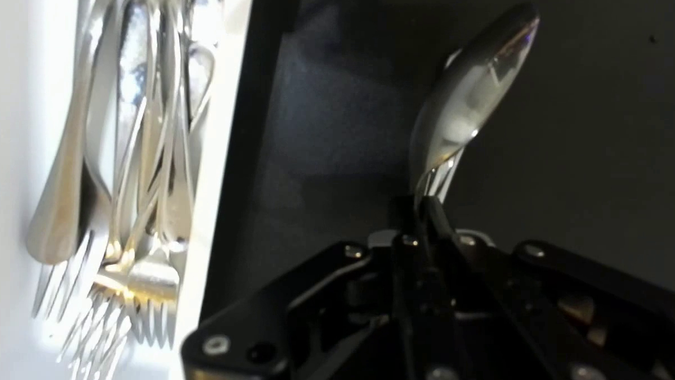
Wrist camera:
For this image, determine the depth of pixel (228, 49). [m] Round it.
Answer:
The depth is 0.14 meters.
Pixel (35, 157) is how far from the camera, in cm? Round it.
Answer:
That's 18 centimeters.
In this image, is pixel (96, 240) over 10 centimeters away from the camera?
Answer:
yep
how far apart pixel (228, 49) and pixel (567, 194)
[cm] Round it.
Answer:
About 17 centimeters.
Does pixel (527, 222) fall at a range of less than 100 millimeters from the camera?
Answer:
nope
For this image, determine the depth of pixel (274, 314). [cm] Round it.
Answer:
Pixel (274, 314) sits about 10 centimeters away.
